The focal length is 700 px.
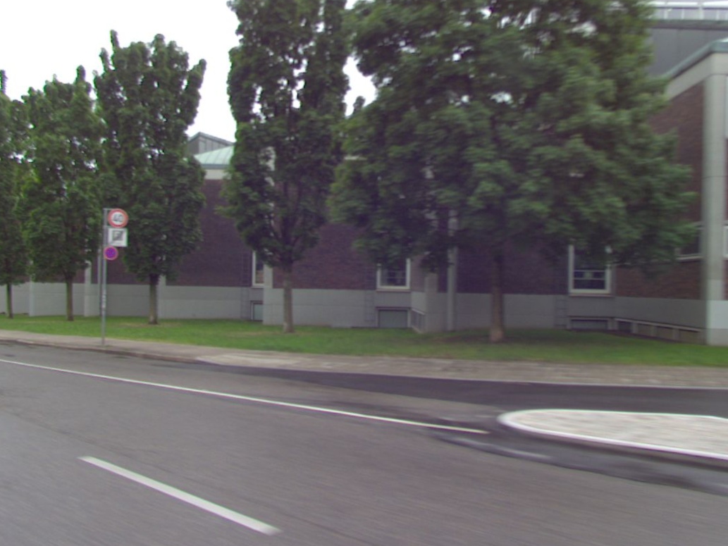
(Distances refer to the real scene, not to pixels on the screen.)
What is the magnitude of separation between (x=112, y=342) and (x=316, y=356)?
10655 mm

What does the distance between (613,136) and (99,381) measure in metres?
12.5

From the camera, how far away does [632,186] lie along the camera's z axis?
57.4 ft

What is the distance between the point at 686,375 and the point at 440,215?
10.8 m

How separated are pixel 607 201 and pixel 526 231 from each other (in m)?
2.24

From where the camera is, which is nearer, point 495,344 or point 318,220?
point 495,344

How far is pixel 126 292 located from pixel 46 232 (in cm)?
1003

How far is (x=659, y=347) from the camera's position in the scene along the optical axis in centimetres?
1876

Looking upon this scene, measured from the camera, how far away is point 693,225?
17.8 m

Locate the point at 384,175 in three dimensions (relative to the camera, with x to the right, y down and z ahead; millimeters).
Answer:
(606, -2870, 21446)

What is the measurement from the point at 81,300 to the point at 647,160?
1856 inches

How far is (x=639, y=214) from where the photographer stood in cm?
1795

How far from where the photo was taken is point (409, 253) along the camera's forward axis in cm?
1935

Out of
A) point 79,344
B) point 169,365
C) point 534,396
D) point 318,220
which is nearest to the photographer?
point 534,396

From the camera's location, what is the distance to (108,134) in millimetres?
33939

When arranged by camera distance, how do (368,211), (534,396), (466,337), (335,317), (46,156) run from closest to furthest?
(534,396) < (368,211) < (466,337) < (335,317) < (46,156)

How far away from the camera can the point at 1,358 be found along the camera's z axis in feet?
65.8

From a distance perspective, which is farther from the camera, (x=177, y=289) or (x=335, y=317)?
(x=177, y=289)

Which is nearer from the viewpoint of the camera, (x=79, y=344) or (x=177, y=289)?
(x=79, y=344)

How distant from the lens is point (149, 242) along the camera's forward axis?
3293 cm

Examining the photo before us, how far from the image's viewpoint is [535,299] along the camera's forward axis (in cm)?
2669

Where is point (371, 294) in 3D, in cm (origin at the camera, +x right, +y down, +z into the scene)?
(37, 98, 3371)

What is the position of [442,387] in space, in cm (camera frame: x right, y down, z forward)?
(144, 208, 1310)
